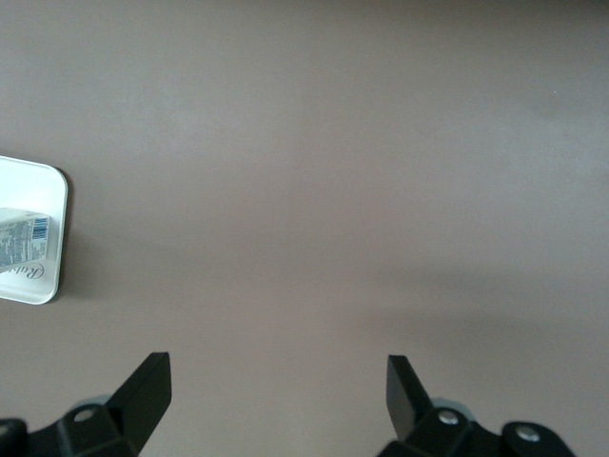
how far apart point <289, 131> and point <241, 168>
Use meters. 0.088 metres.
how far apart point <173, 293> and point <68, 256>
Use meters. 0.174 metres.
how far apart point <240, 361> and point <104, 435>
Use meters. 0.515 metres.
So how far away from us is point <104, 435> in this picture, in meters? 0.098 metres.
